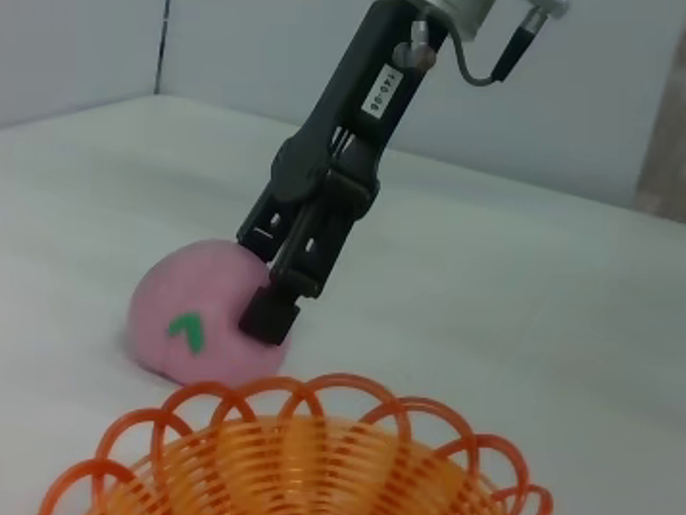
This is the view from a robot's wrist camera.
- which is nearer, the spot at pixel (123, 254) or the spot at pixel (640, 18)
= spot at pixel (123, 254)
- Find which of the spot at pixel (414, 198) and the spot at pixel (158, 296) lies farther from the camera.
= spot at pixel (414, 198)
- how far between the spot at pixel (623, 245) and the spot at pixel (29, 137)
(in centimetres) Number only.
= 36.6
